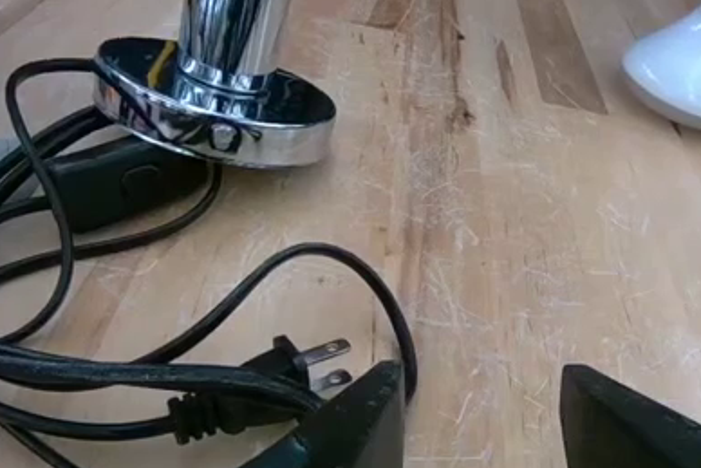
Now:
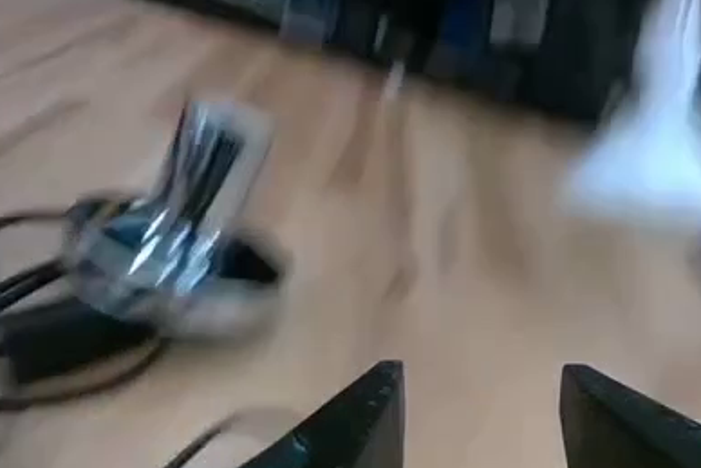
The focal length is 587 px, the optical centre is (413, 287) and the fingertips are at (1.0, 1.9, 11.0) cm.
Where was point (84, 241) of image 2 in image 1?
[117, 81]
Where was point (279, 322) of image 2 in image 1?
[334, 156]
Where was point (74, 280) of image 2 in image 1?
[117, 126]
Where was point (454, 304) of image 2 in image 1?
[517, 135]
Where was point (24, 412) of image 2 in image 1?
[86, 260]
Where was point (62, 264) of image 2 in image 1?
[100, 110]
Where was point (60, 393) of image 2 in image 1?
[120, 237]
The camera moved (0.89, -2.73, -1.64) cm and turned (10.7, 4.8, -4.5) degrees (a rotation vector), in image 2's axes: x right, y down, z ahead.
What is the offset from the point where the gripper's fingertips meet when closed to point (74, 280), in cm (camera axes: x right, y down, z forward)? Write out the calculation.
Match in image 1: (117, 126)
Lens distortion: small
Without the rotation = (117, 126) rotated by (-10.7, -4.8, 4.5) degrees = (75, 210)
Parallax in y = 210 - 280 = -70 px
Pixels from centre = 210 - 287 = -77 px
Depth = (focal length * move down - pixels from centre * move ahead) / parallax = (587 * (-2.73) - (-77) * (-1.64)) / (-70) = (-1602.51 - 126.28) / (-70) = -1728.79 / (-70) = 24.7 cm
Right of the camera = (x - centre x) * depth / focal length = (74 - 413) * 24.7 / 587 = -14.3 cm
Down from the camera = (y - centre y) * depth / focal length = (280 - 287) * 24.7 / 587 = -0.3 cm
Offset = (right, down, depth) - fingertips = (-14.3, -0.3, 24.7) - (1.0, 1.9, 11.0) = (-15.3, -2.2, 13.7) cm
Is that point where the fingertips would close? no
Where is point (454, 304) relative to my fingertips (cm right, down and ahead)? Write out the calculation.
Match in image 1: (517, 135)
Lens distortion: small
Without the rotation = (517, 135) rotated by (-10.7, -4.8, 4.5) degrees = (471, 255)
Parallax in y = 255 - 304 = -49 px
Pixels from centre = 255 - 287 = -32 px
Depth = (focal length * move down - pixels from centre * move ahead) / parallax = (587 * (-2.73) - (-32) * (-1.64)) / (-49) = (-1602.51 - 52.48) / (-49) = -1654.99 / (-49) = 33.8 cm
Right of the camera = (x - centre x) * depth / focal length = (454 - 413) * 33.8 / 587 = 2.4 cm
Down from the camera = (y - centre y) * depth / focal length = (304 - 287) * 33.8 / 587 = 1.0 cm
Offset = (right, down, depth) - fingertips = (2.4, 1.0, 33.8) - (1.0, 1.9, 11.0) = (1.4, -0.9, 22.8) cm
Is that point where the fingertips would close? no
